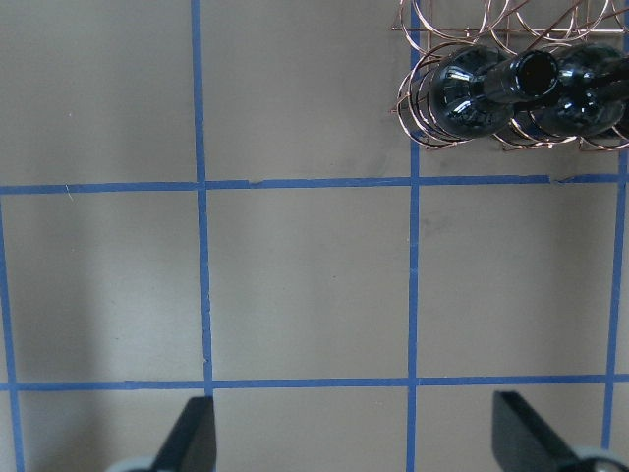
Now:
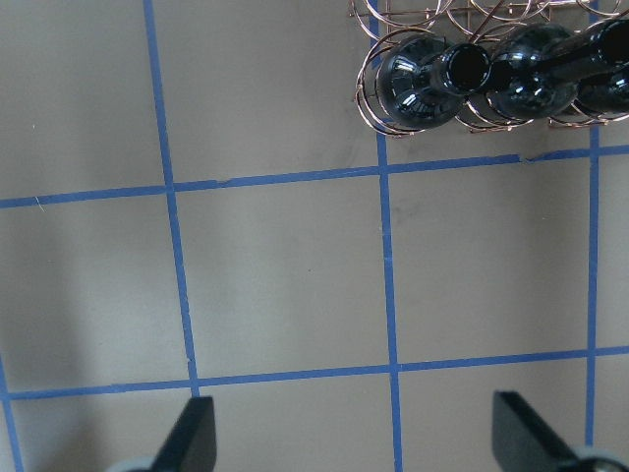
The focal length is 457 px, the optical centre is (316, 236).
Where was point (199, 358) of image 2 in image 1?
[215, 359]
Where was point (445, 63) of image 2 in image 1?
[514, 69]
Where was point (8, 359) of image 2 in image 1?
[20, 348]
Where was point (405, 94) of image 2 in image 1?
[457, 102]
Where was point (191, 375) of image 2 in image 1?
[206, 376]
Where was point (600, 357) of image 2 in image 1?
[618, 383]
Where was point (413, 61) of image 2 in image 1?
[468, 71]
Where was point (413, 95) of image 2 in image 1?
[467, 102]
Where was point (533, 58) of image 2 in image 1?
[586, 75]
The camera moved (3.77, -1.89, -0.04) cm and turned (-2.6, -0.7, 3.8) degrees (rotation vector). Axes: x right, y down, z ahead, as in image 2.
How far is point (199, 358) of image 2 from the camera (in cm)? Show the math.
Match in image 1: (215, 359)
Lens distortion: small
With the camera's turn undone = (215, 359) rotated by (2.6, 0.7, -3.8) degrees = (230, 343)
Disparity in x = 230 − 199 = 31 px
Pixels from centre = 230 − 316 = -86 px
Depth = (focal length × move right − pixels from centre × move ahead) / disparity = (457 × 3.77 − (-86) × (-0.04)) / 31 = (1722.89 − 3.44) / 31 = 1719.45 / 31 = 55.5 cm
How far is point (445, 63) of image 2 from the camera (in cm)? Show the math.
Match in image 1: (514, 69)
Lens distortion: small
With the camera's turn undone = (514, 69) rotated by (2.6, 0.7, -3.8) degrees = (512, 31)
Disparity in x = 512 − 445 = 67 px
Pixels from centre = 512 − 316 = 196 px
Depth = (focal length × move right − pixels from centre × move ahead) / disparity = (457 × 3.77 − 196 × (-0.04)) / 67 = (1722.89 − (-7.84)) / 67 = 1730.73 / 67 = 25.8 cm
